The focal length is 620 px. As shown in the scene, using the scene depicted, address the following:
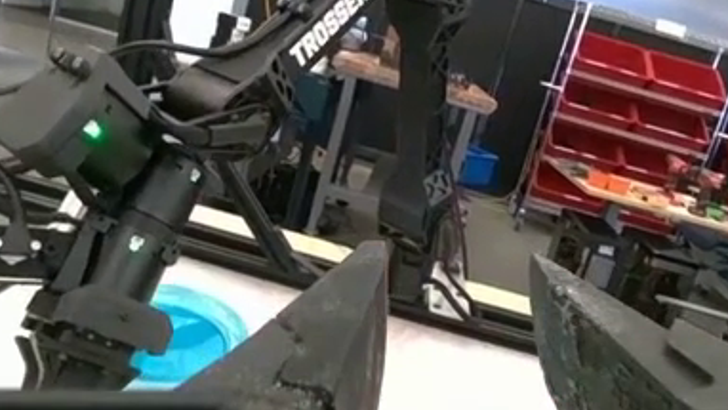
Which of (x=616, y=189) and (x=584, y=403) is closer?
(x=584, y=403)

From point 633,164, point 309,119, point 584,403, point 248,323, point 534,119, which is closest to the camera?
point 584,403

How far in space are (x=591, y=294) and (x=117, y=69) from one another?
0.335 meters

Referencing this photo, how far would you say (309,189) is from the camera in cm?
302.1

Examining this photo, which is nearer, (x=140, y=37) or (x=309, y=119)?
(x=140, y=37)

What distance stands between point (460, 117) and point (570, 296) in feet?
8.883

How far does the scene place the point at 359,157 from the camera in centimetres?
352.3

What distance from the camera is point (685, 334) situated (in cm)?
7.0

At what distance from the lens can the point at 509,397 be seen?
0.606 metres

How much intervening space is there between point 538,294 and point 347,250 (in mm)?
755

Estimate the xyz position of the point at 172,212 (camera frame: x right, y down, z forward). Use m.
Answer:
(-0.116, 0.004, 0.383)

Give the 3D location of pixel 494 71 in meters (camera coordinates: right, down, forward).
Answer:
(0.940, -0.957, 4.326)

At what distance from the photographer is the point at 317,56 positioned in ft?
1.528

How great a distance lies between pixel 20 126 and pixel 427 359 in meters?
0.440

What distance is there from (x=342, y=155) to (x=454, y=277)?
222.4 cm

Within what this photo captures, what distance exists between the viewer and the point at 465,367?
0.640m

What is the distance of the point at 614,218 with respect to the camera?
9.975 feet

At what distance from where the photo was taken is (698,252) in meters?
3.120

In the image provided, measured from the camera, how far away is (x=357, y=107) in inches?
111.34

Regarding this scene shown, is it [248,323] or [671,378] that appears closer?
[671,378]

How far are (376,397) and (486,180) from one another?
395.0 cm

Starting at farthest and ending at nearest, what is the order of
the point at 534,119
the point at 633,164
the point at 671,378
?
1. the point at 534,119
2. the point at 633,164
3. the point at 671,378

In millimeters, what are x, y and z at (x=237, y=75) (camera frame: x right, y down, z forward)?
(-86, -89, 419)
